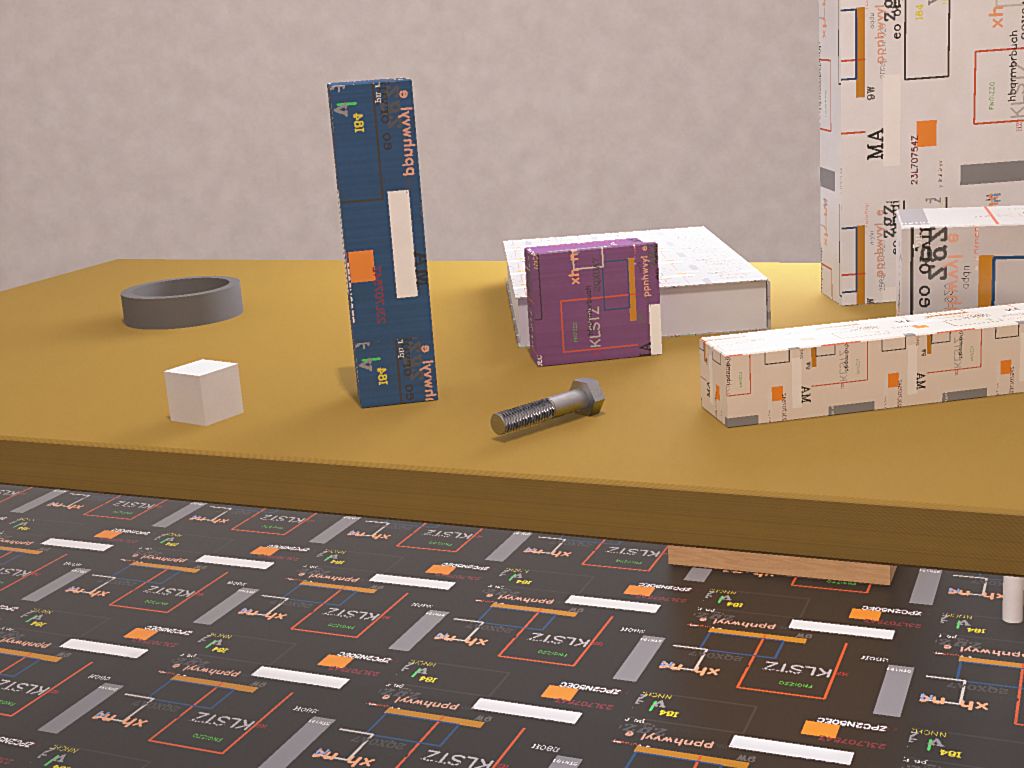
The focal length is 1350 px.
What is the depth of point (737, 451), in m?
0.65
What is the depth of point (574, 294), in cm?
83.2
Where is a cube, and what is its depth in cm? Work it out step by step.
Location: (204, 392)
Opposite edges: (168, 397), (240, 387)
Size in the image = √((240 − 168)² + (397 − 387)²) = 73 px
Actual size ≈ 4.0 cm
Distance = focal length × actual size ÷ size in the image = 1350 × 4.0 ÷ 73 = 74.0 cm
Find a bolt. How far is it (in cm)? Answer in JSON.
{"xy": [552, 408], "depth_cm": 70.9}
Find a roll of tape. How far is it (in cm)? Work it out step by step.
Location: (182, 306)
Opposite edges: (123, 309), (241, 296)
Size in the image = √((241 − 123)² + (309 − 296)²) = 119 px
Actual size ≈ 9.0 cm
Distance = focal length × actual size ÷ size in the image = 1350 × 9.0 ÷ 119 = 102.1 cm
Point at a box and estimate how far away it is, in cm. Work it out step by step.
Location: (593, 301)
Opposite edges: (528, 307), (659, 295)
Size in the image = √((659 − 528)² + (307 − 295)²) = 132 px
Actual size ≈ 8.3 cm
Distance = focal length × actual size ÷ size in the image = 1350 × 8.3 ÷ 132 = 84.9 cm
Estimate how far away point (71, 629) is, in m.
2.15
